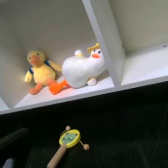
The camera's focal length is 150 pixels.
The range from the camera to the spot at pixel (164,38) is 42.9 cm.
Out of the yellow duck plush located at (39,70) and the white goose plush located at (81,67), closest to the camera is the white goose plush.
The camera depth at the spot at pixel (154,80) is 28.1 cm.
From the lens, the spot at pixel (101,85) is about 34.5 cm away.
From where the picture was taken, the spot at pixel (147,81) is about 28.6 cm away.
The spot at pixel (154,14) is at a depth of 40.6 cm.
Seen from the camera, the spot at pixel (112,29) lies at a depth of 36.0 cm.
Relative to the camera, the spot at pixel (22,106) sits at a depth of 43.4 cm.
